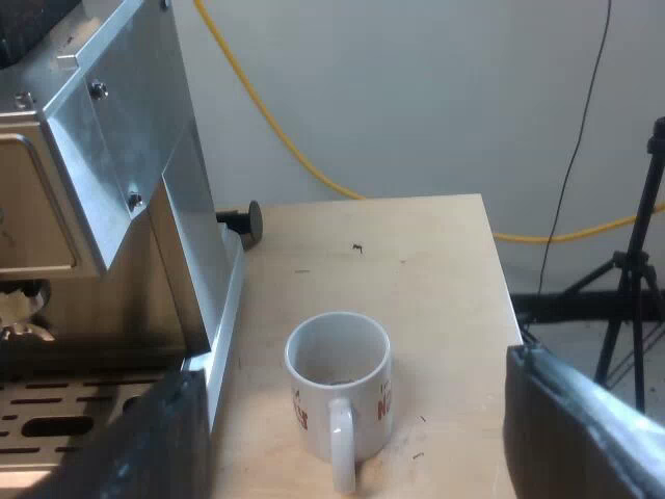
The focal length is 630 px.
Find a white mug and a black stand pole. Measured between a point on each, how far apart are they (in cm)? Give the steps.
White mug: at (338, 352), depth: about 54.0 cm
Black stand pole: at (631, 262), depth: about 118.6 cm
Offset in the image plane: about 54.4 cm
Depth offset = 118.6 - 54.0 = 64.6 cm
Total distance = sqrt(offset in the image plane^2 + depth offset^2) = sqrt(54.4^2 + 64.6^2) = 84.5 cm
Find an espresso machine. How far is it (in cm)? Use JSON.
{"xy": [158, 272], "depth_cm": 50.4}
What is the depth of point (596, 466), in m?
0.082
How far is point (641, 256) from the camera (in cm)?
118.1
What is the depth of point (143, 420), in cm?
9.3
